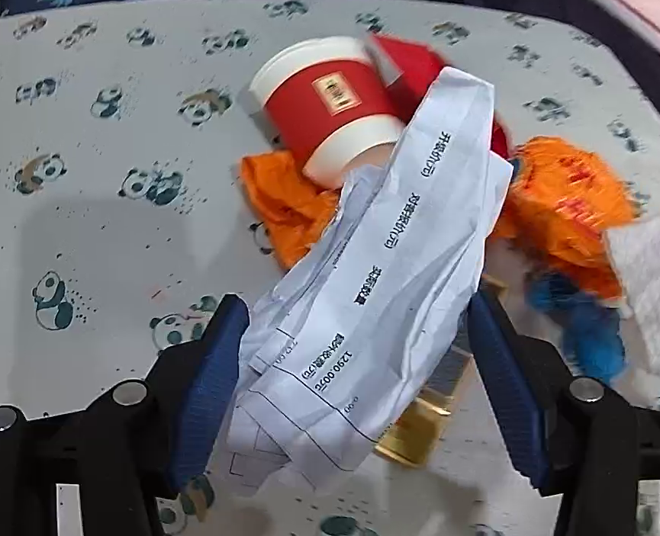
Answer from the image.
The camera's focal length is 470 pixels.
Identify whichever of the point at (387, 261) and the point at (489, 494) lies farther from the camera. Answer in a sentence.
I'd go with the point at (489, 494).
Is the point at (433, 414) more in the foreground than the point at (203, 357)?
No
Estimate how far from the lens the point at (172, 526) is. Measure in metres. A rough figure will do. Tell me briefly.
Estimated at 0.16 m.
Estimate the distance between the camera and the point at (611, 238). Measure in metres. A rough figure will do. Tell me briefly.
Close to 0.14 m.
